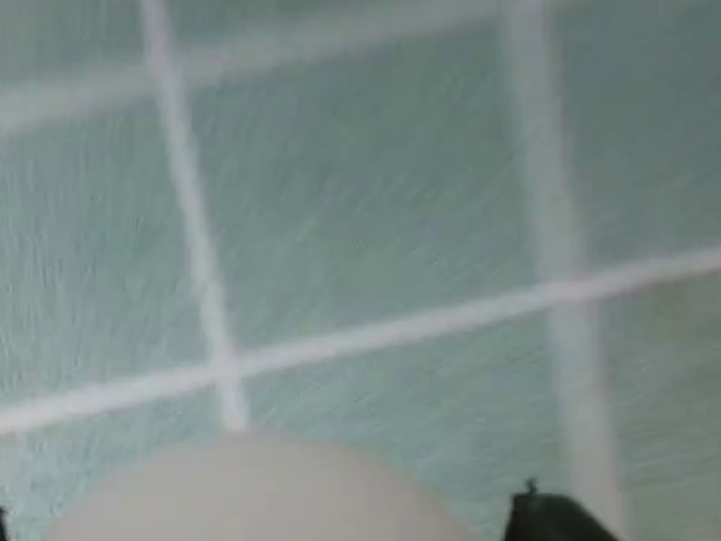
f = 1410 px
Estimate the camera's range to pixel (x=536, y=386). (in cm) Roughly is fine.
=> 20 centimeters, roughly.
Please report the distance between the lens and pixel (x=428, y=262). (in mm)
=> Estimated at 197 millimeters.
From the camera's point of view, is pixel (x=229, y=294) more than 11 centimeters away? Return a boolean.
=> True
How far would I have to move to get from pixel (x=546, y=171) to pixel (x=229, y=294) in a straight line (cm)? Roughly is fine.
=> They're about 5 centimeters apart.
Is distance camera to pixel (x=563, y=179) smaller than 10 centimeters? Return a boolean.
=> False
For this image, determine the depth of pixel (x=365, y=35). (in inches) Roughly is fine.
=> Close to 8 inches.
